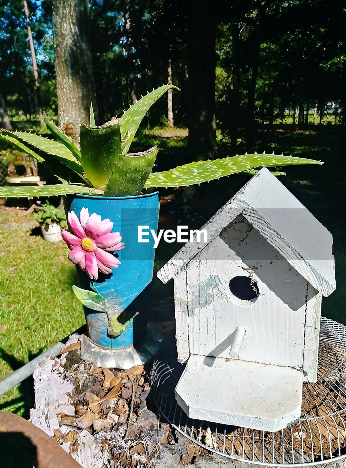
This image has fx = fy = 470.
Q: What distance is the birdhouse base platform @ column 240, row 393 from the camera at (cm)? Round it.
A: The camera is 44 cm from the birdhouse base platform @ column 240, row 393.
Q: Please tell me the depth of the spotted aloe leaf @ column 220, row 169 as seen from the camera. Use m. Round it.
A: The camera is 0.56 m from the spotted aloe leaf @ column 220, row 169.
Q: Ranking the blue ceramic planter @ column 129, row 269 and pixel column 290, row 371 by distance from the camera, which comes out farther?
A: the blue ceramic planter @ column 129, row 269
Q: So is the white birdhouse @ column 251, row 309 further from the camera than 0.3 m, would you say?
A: Yes
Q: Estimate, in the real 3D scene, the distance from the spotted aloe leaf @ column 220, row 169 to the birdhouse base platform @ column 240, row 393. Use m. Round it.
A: I get 0.26 m.
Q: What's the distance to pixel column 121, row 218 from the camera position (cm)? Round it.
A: 55 cm from the camera.
